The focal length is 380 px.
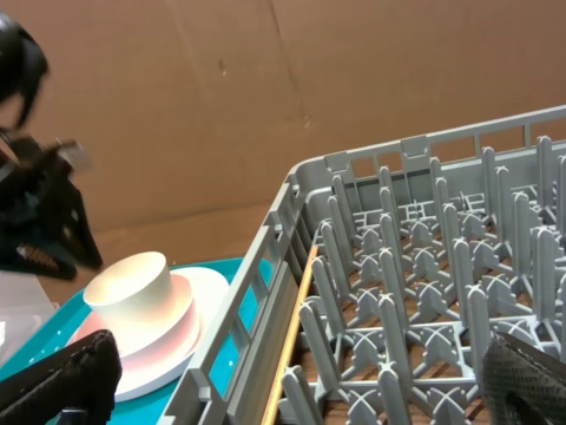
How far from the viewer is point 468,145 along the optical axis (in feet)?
1.481

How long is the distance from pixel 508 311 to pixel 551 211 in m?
0.155

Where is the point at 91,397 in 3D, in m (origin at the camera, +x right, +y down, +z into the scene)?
(-0.042, 0.041, 0.086)

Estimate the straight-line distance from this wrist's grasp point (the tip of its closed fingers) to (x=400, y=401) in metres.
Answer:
0.166

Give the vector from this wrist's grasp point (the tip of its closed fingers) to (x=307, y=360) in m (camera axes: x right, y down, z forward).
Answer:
(0.017, 0.090, 0.228)

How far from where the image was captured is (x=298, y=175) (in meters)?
0.470

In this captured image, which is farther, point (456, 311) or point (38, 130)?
point (38, 130)

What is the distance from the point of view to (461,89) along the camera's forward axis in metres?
0.511

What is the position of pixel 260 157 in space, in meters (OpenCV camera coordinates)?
(-0.037, -0.090, 0.632)

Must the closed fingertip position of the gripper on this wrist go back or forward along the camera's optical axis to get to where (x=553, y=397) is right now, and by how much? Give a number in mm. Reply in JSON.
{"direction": "back", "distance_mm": 27}

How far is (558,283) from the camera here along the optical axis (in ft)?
0.948

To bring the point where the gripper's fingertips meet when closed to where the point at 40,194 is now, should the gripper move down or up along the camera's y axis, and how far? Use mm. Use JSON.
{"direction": "up", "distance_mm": 49}

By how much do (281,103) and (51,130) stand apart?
437 mm

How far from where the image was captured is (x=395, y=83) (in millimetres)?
528

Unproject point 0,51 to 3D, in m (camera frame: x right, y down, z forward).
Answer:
(-0.206, -0.117, 0.285)

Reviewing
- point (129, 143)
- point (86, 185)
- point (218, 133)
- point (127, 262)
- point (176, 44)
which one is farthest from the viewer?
point (86, 185)

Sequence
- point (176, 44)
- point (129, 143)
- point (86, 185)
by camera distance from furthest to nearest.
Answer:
point (86, 185)
point (129, 143)
point (176, 44)

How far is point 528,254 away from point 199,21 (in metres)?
0.509

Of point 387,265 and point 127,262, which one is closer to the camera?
point 387,265

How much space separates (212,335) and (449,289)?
8.17 inches

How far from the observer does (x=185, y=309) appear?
0.367 m

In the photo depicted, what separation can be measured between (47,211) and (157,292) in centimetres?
11.0

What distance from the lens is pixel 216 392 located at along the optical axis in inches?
8.96

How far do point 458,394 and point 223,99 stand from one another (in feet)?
1.660

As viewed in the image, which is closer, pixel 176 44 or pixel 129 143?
pixel 176 44

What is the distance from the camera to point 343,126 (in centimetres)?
57.4

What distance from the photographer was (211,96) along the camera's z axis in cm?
60.1
